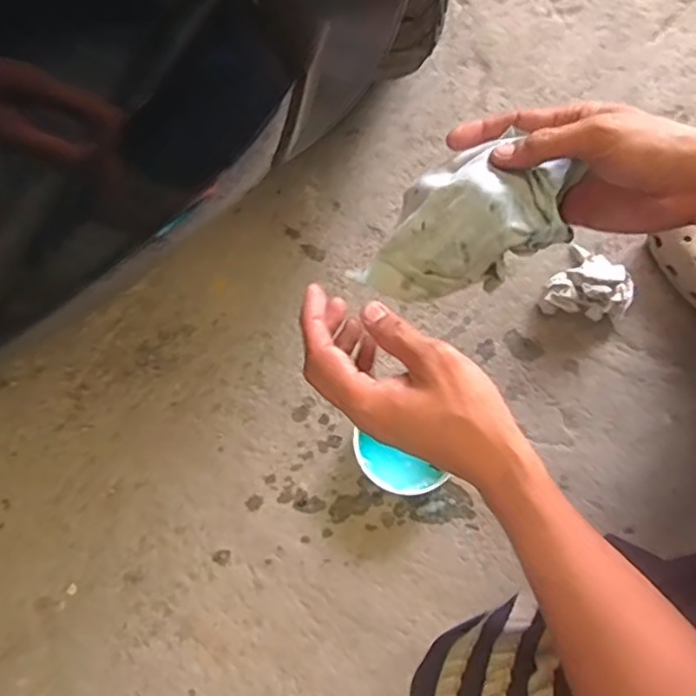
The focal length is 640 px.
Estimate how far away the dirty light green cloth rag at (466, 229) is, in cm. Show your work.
Opposite edges: (376, 291), (580, 161)
Physical span ≈ 16.7 cm
Span in the image = √((580 − 376)² + (291 − 161)²) = 242 px
Distance = focal length × physical span / span in the image = 640 × 16.7 / 242 = 44.2 cm
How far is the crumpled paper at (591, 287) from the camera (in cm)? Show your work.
Opposite edges: (550, 278), (623, 314)
Physical span ≈ 9.7 cm
Span in the image = √((623 − 550)² + (314 − 278)²) = 81 px
Distance = focal length × physical span / span in the image = 640 × 9.7 / 81 = 76.6 cm
